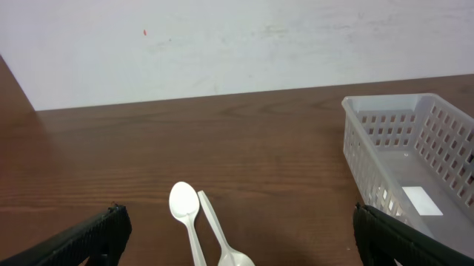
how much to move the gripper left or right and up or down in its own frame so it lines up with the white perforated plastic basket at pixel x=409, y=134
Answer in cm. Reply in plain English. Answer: The gripper should go 25.1 cm to the right and 8.3 cm down.
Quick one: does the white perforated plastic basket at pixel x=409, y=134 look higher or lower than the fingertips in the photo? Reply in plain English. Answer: The white perforated plastic basket at pixel x=409, y=134 is higher in the photo.
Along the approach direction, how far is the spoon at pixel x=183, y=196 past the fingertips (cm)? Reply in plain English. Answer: Approx. 17.4 cm.
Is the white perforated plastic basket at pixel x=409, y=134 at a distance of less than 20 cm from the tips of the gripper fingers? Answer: No.
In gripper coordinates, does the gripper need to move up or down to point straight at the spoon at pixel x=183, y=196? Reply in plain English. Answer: In the gripper's own frame, pointing straight at the spoon at pixel x=183, y=196 requires the gripper to move down.
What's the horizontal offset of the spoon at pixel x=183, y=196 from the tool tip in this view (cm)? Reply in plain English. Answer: 7.2 cm to the left, roughly.
